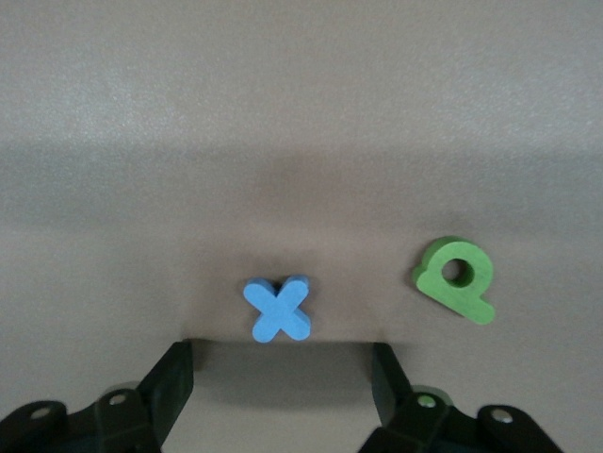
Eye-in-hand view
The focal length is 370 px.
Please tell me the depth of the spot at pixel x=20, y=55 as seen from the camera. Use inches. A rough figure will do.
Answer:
5
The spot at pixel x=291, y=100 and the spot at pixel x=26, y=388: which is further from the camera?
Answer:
spot at pixel x=26, y=388
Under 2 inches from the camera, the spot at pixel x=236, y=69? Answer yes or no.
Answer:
No
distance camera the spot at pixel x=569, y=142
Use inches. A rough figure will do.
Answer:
5
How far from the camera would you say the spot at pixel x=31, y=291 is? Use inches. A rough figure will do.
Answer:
6
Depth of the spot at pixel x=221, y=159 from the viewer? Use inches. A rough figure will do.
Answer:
5
